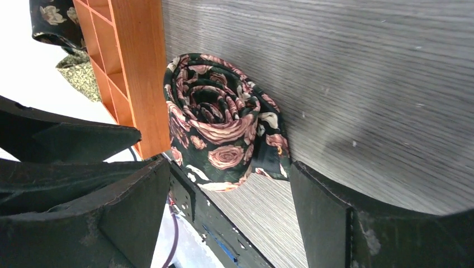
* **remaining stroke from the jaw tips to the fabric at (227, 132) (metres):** 0.014
